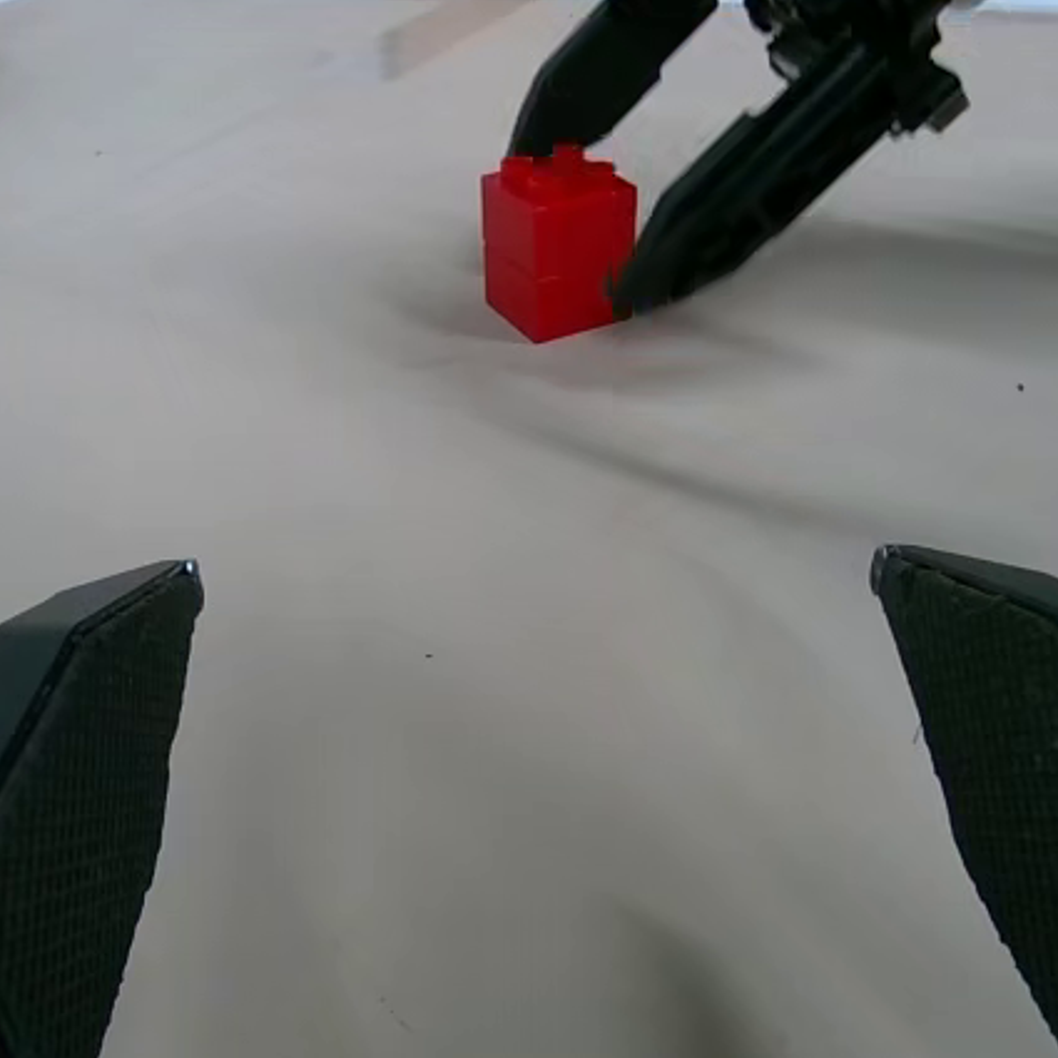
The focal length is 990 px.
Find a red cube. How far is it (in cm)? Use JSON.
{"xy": [553, 242], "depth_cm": 24.9}
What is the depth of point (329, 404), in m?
0.247
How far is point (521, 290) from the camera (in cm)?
26.2
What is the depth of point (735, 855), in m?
0.138
